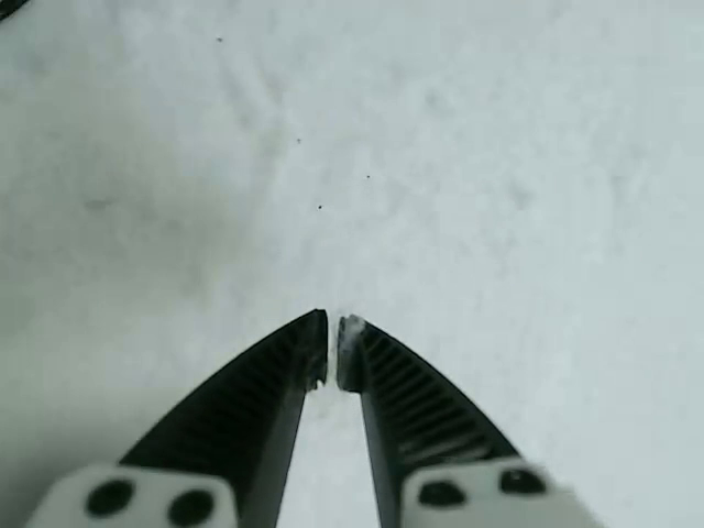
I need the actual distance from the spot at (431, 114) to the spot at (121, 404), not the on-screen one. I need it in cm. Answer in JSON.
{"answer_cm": 16.7}
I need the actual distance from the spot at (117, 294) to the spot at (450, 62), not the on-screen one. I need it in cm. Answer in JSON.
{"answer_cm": 16.4}
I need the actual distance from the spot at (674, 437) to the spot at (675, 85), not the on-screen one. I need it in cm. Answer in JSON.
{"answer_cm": 15.7}
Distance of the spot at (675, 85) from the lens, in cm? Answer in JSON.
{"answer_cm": 22.5}
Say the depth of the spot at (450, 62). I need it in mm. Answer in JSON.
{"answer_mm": 211}
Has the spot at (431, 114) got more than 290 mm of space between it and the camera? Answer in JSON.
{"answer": false}
